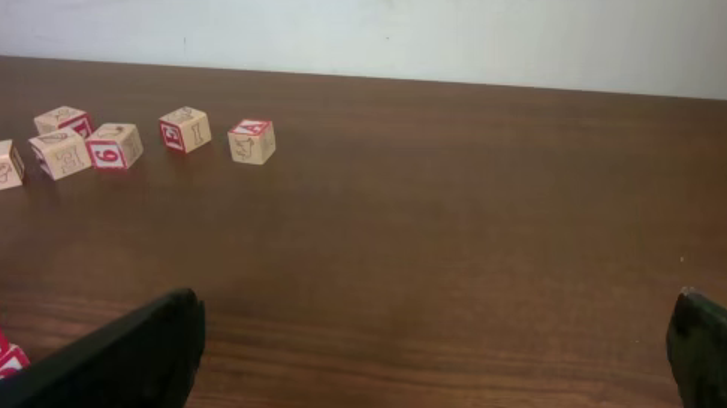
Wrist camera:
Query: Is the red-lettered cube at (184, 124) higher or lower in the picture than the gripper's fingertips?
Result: higher
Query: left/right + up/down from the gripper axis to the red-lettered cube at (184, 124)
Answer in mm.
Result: left by 232, down by 103
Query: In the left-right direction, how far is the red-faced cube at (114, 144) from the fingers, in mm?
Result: left by 278
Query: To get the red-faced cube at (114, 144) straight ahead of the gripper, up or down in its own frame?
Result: down
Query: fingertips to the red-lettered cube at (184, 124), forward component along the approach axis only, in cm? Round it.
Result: 34
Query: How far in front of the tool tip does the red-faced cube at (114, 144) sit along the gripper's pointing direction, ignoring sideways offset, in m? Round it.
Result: 0.30
